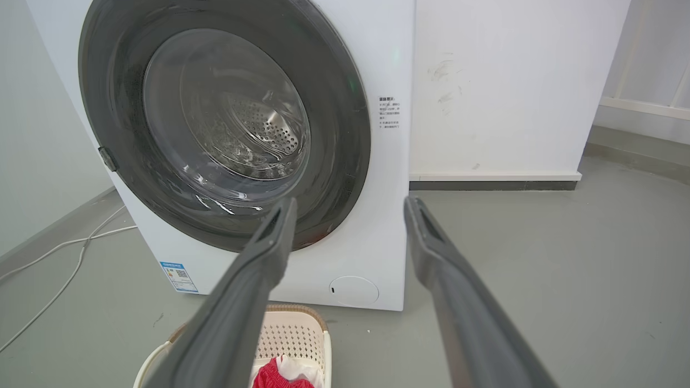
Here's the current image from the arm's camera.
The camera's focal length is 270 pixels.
the door at pixel 224,119 z-depth:
51.1 cm
sensor-to-point 623,186 distance:
101.7 cm
point 348,194 z-depth:
44.1 cm
point 396,297–the door at pixel 224,119 distance:
51.6 cm
